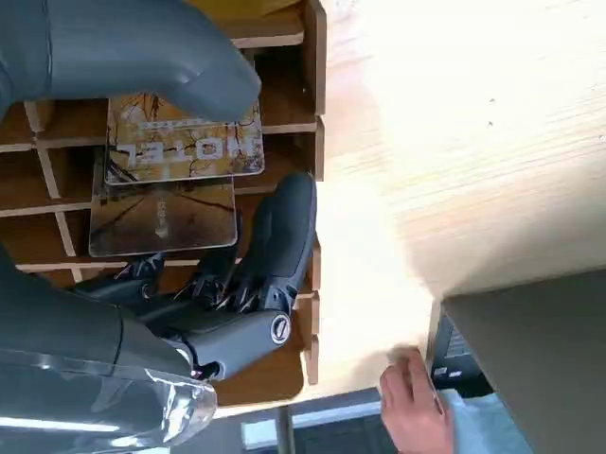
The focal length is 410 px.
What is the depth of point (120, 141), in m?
0.142
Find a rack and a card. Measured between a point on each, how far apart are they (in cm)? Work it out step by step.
Rack: at (284, 32), depth ~ 14.4 cm
Card: at (168, 147), depth ~ 14.2 cm
Gap in the image plane ~ 5.8 cm
Depth gap = 14.4 - 14.2 = 0.2 cm
Straight-line distance = sqrt(gap in the image plane**2 + depth gap**2) = sqrt(5.8**2 + 0.2**2) = 5.8 cm
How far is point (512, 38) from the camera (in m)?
0.211
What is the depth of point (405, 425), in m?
0.491
